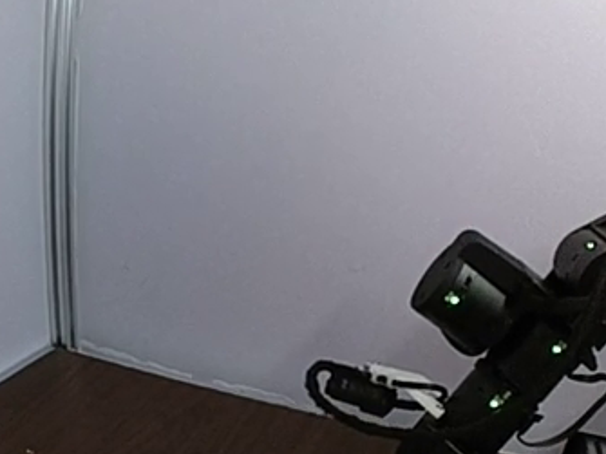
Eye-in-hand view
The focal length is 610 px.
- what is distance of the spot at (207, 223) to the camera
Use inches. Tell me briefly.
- 29.5 in or so.
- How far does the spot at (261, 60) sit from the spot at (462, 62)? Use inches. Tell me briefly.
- 8.9 in or so.
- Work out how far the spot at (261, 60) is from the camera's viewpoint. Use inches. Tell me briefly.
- The depth is 27.2 in.
